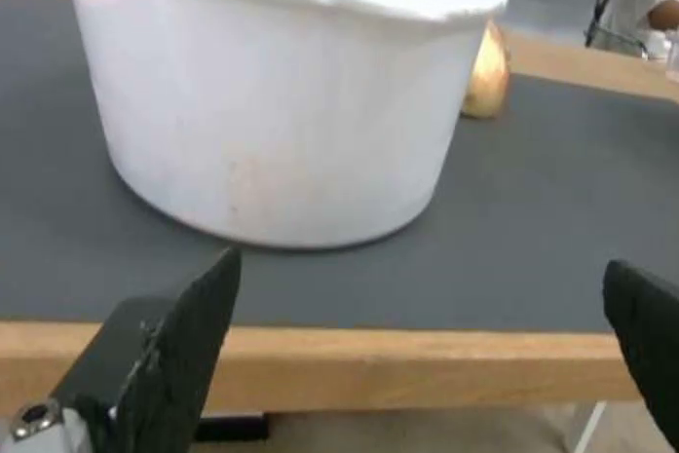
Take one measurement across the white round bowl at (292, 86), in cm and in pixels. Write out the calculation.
Real size ≈ 18.1 cm
Endpoints: (93, 86), (466, 86)
Size in pixels = 466 − 93 = 373 px
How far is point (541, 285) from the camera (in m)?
0.26
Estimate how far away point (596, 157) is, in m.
0.42
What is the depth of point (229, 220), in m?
0.22
